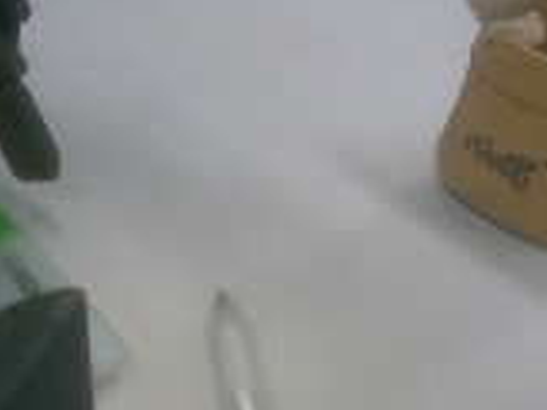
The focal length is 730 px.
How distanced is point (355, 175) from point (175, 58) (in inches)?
6.01

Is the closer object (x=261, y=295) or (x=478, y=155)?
(x=261, y=295)

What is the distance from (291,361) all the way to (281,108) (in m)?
0.18

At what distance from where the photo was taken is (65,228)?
30.5cm

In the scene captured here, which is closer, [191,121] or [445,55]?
[191,121]

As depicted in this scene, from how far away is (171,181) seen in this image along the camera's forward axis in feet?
1.09

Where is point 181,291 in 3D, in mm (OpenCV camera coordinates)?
(-35, 33, 274)

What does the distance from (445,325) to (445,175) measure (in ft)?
0.27

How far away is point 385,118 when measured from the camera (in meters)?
0.38

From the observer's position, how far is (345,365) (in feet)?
0.80

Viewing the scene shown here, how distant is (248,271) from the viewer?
28.3 cm

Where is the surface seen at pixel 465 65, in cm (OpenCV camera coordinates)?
(11.0, -8.0, 42.8)

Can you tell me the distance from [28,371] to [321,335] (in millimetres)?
187

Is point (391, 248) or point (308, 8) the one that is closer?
point (391, 248)

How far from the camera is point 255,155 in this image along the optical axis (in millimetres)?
351

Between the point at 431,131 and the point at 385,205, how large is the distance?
6.8 cm

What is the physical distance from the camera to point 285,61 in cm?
43.1

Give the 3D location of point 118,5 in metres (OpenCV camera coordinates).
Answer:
(-0.103, -0.132, 0.498)

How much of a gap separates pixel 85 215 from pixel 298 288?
102 millimetres

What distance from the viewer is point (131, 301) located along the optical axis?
0.883ft

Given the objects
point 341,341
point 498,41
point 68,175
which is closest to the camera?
point 341,341

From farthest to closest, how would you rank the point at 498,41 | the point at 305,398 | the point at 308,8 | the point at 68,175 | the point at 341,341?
the point at 308,8 > the point at 68,175 > the point at 498,41 > the point at 341,341 > the point at 305,398

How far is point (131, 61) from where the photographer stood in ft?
1.41
